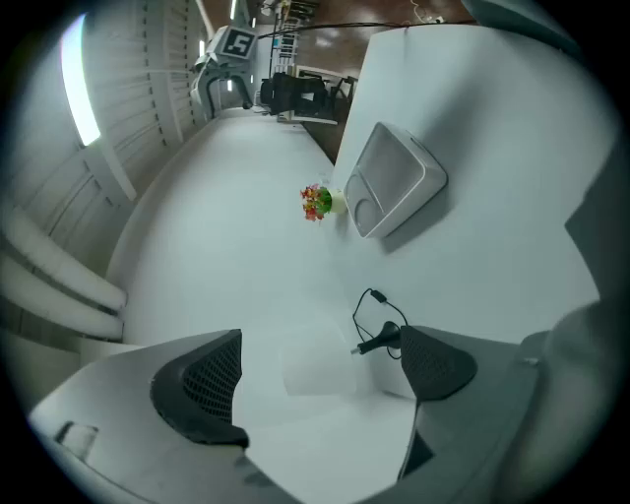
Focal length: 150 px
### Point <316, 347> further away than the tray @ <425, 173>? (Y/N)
Y

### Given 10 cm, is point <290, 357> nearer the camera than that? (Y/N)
N

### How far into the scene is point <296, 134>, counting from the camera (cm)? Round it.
267 cm

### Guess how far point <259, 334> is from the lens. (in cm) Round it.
78 cm

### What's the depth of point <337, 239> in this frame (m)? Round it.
0.78 m

